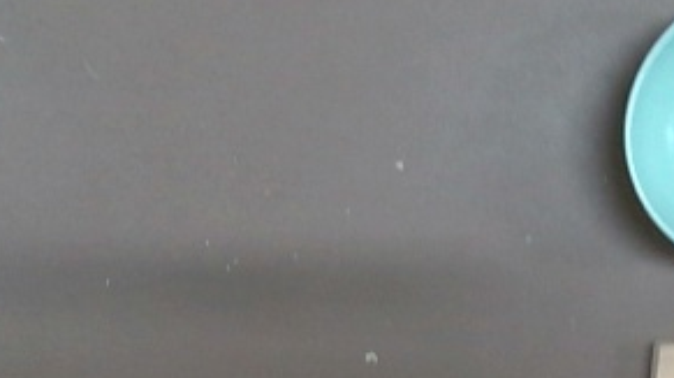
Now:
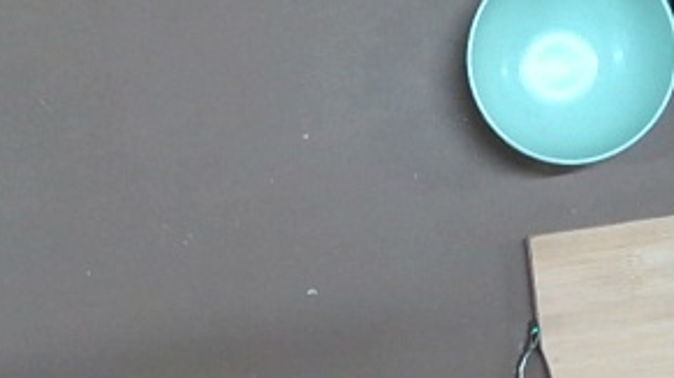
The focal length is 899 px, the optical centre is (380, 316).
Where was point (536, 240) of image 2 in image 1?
[666, 349]
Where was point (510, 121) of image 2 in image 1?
[664, 194]
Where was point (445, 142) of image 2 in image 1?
[575, 204]
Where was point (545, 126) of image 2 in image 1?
out of view
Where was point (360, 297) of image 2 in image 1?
[429, 377]
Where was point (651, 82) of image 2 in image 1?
out of view
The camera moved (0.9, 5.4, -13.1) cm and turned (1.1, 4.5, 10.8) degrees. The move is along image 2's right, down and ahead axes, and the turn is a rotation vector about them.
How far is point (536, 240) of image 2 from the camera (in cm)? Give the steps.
In image 1: (666, 349)
Lens distortion: small
With the camera's turn undone = (666, 349) rotated by (-1.1, -4.5, -10.8) degrees = (593, 319)
Shift in y = 319 - 240 = 79 px
Pixels from centre = 319 - 316 = 3 px
Depth = (focal length · move down - pixels from centre · move ahead) / shift = (899 · 5.4 - 3 · (-13.1)) / 79 = (4854.6 - (-39.3)) / 79 = 4893.9 / 79 = 61.9 cm
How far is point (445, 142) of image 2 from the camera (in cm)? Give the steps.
In image 1: (575, 204)
Lens distortion: small
With the camera's turn undone = (575, 204) rotated by (-1.1, -4.5, -10.8) degrees = (480, 195)
Shift in y = 195 - 142 = 53 px
Pixels from centre = 195 - 316 = -121 px
Depth = (focal length · move down - pixels from centre · move ahead) / shift = (899 · 5.4 - (-121) · (-13.1)) / 53 = (4854.6 - 1585.1) / 53 = 3269.5 / 53 = 61.7 cm
